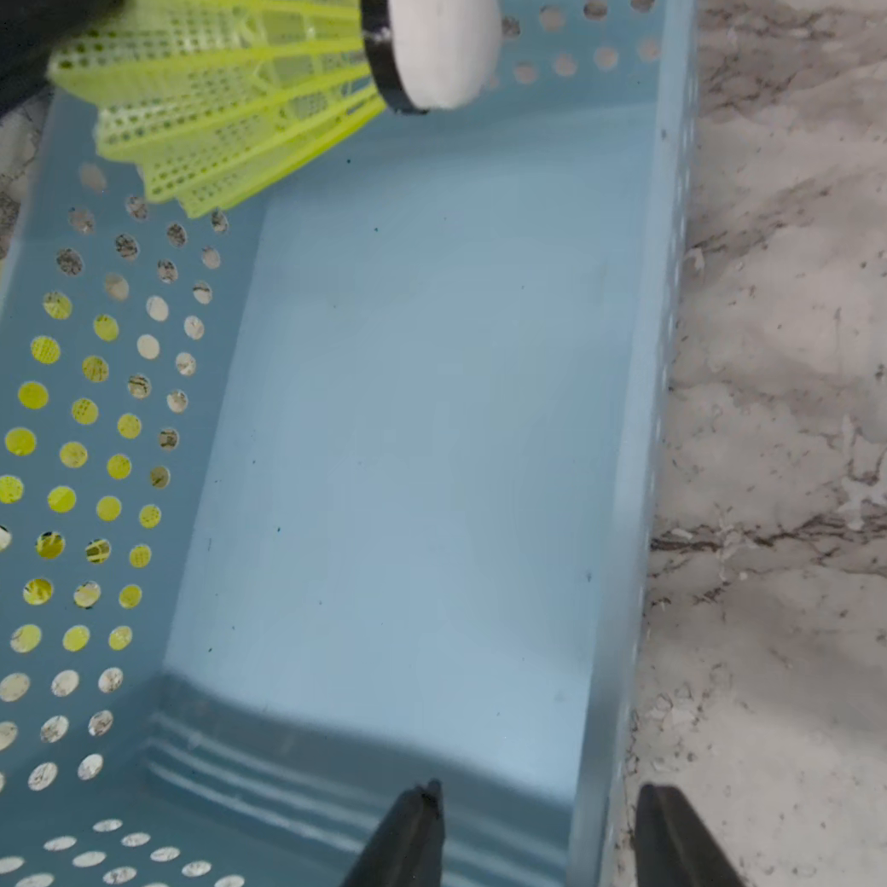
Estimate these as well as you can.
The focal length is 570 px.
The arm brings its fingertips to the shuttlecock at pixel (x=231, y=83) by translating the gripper 5.7 cm left, 10.6 cm up and 6.9 cm forward.
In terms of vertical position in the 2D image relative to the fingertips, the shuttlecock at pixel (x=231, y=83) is further up.
